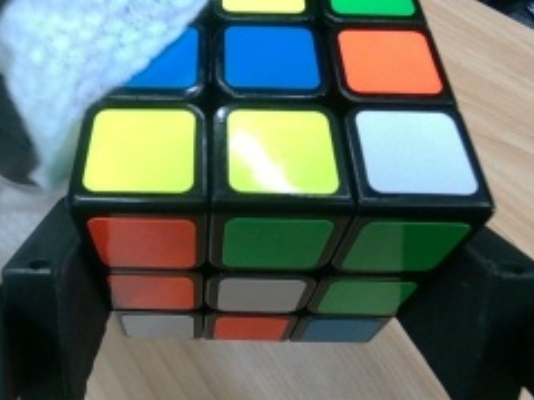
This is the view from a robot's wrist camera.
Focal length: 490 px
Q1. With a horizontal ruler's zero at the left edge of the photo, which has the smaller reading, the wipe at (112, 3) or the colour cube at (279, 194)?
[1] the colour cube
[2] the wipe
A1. 2

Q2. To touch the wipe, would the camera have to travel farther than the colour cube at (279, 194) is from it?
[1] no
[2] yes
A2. 2

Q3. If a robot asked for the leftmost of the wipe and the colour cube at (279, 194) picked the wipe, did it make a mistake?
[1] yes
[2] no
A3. 2

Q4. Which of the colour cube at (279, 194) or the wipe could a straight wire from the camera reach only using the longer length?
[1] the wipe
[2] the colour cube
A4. 1

